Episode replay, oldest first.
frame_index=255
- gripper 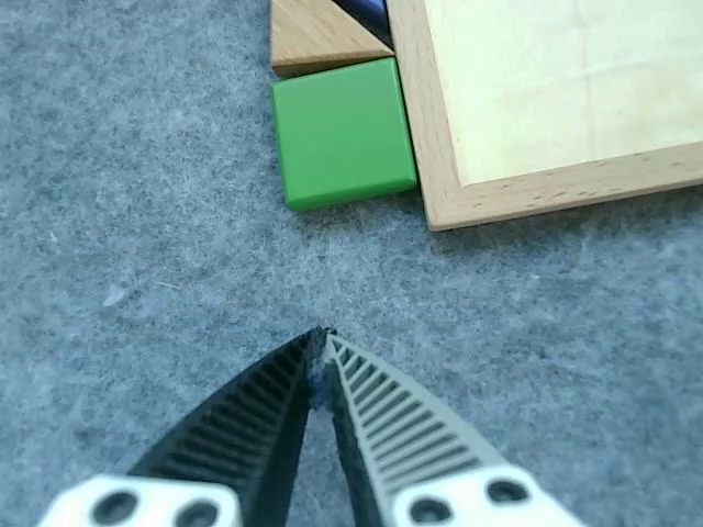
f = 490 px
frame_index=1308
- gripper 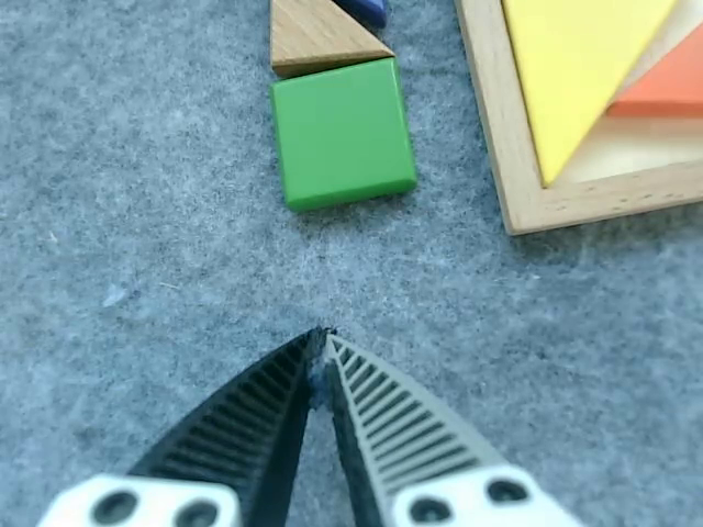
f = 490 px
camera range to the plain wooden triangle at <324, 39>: 132 mm
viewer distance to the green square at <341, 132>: 129 mm
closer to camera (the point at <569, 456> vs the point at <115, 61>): the point at <569, 456>
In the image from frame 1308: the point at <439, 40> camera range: 138 mm
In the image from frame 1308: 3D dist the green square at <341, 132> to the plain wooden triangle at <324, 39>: 26 mm
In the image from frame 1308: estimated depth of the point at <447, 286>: 130 mm
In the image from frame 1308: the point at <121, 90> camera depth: 148 mm
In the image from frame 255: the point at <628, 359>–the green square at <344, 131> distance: 91 mm
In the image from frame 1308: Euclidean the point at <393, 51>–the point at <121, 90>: 81 mm
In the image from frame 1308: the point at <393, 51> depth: 130 mm
